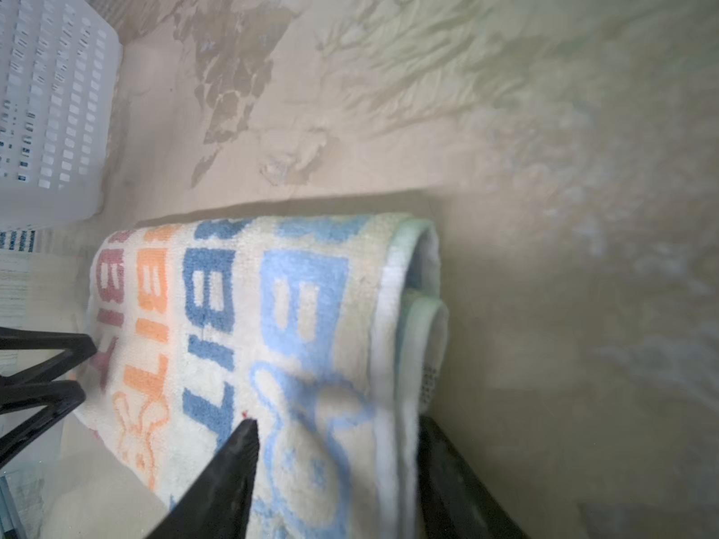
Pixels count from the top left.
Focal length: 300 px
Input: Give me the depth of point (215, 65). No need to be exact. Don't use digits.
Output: Twenty centimetres
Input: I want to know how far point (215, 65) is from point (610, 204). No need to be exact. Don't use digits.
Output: Twenty-three centimetres
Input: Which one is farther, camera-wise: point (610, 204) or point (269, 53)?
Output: Point (269, 53)
